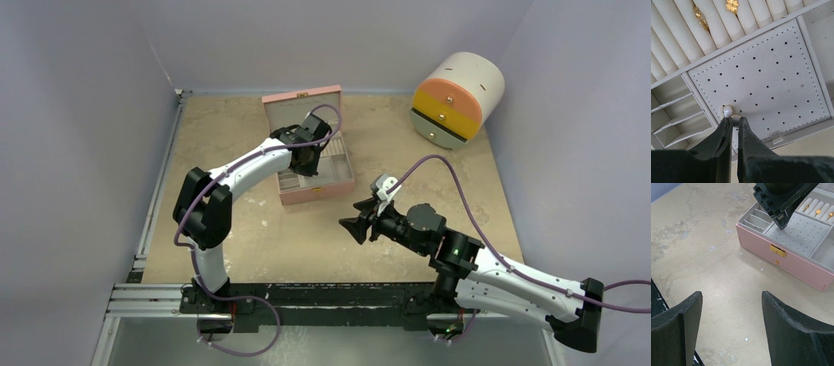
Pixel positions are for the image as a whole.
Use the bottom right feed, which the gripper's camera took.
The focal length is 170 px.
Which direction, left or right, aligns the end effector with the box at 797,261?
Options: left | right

right

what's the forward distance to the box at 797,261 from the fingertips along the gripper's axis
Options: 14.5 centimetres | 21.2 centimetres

14.5 centimetres

